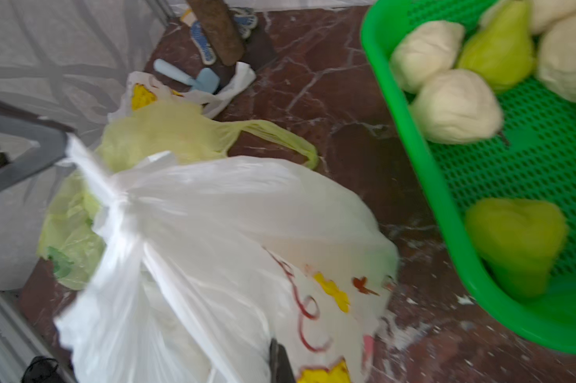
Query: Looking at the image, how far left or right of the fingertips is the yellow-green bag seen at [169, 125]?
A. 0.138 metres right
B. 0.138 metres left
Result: B. 0.138 metres left
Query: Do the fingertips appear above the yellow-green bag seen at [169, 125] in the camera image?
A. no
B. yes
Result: A. no
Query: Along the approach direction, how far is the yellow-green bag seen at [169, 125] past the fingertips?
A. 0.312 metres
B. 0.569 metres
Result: A. 0.312 metres
